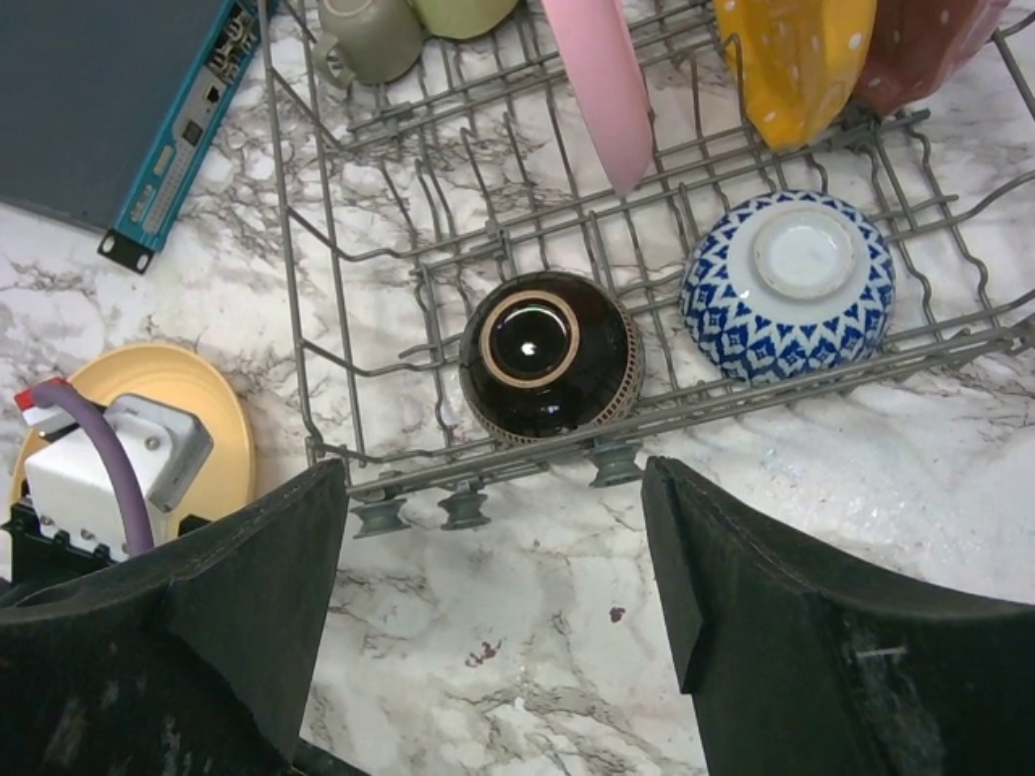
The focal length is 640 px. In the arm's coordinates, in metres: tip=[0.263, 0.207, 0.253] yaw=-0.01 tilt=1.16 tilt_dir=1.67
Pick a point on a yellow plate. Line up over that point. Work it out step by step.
Yellow plate: pixel (802, 47)
Where the gripper would land: (612, 532)
Gap right in the image ≈ 0.120 m
Gap up in the image ≈ 0.236 m
Image right, in the arm's axes = (cos(yaw), sin(yaw)) = (cos(-0.01), sin(-0.01)) = (1.000, -0.010)
Image up, in the arm's axes = (-sin(yaw), cos(yaw)) = (0.010, 1.000)
Move = gap right × image right + gap up × image up = 0.120 × (1.000, -0.010) + 0.236 × (0.010, 1.000) = (0.122, 0.235) m
Target = tip + move = (0.263, 0.207) + (0.122, 0.235) = (0.385, 0.442) m
Length of the move = √(0.122² + 0.235²) = 0.265 m
Lined up to begin with (within 0.02 m)? 0.265 ≥ 0.02, so no
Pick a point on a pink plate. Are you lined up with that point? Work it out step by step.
Pink plate: pixel (594, 44)
Where the gripper would land: (612, 532)
Gap right in the image ≈ 0.020 m (measured in the arm's xy plane; from this camera angle, the point appears left of the landing spot)
Gap up in the image ≈ 0.190 m
Image right, in the arm's axes = (cos(yaw), sin(yaw)) = (cos(-0.01), sin(-0.01)) = (1.000, -0.010)
Image up, in the arm's axes = (-sin(yaw), cos(yaw)) = (0.010, 1.000)
Move = gap right × image right + gap up × image up = 0.020 × (1.000, -0.010) + 0.190 × (0.010, 1.000) = (0.022, 0.190) m
Target = tip + move = (0.263, 0.207) + (0.022, 0.190) = (0.285, 0.397) m
Length of the move = √(0.022² + 0.190²) = 0.191 m
Lined up (within 0.02 m)? 0.191 ≥ 0.02, so no
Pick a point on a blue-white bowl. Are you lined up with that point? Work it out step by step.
Blue-white bowl: pixel (788, 283)
Where the gripper would land: (612, 532)
Gap right in the image ≈ 0.101 m
Gap up in the image ≈ 0.114 m
Image right, in the arm's axes = (cos(yaw), sin(yaw)) = (cos(-0.01), sin(-0.01)) = (1.000, -0.010)
Image up, in the arm's axes = (-sin(yaw), cos(yaw)) = (0.010, 1.000)
Move = gap right × image right + gap up × image up = 0.101 × (1.000, -0.010) + 0.114 × (0.010, 1.000) = (0.102, 0.113) m
Target = tip + move = (0.263, 0.207) + (0.102, 0.113) = (0.365, 0.320) m
Length of the move = √(0.102² + 0.113²) = 0.152 m
Lined up (within 0.02 m)? 0.152 ≥ 0.02, so no
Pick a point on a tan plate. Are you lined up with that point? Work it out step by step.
Tan plate: pixel (164, 372)
Where the gripper would land: (612, 532)
Gap right in the image ≈ -0.321 m
Gap up in the image ≈ 0.121 m
Image right, in the arm's axes = (cos(yaw), sin(yaw)) = (cos(-0.01), sin(-0.01)) = (1.000, -0.010)
Image up, in the arm's axes = (-sin(yaw), cos(yaw)) = (0.010, 1.000)
Move = gap right × image right + gap up × image up = -0.321 × (1.000, -0.010) + 0.121 × (0.010, 1.000) = (-0.320, 0.124) m
Target = tip + move = (0.263, 0.207) + (-0.320, 0.124) = (-0.057, 0.331) m
Length of the move = √((-0.320)² + 0.124²) = 0.343 m
Lined up (within 0.02 m)? 0.343 ≥ 0.02, so no
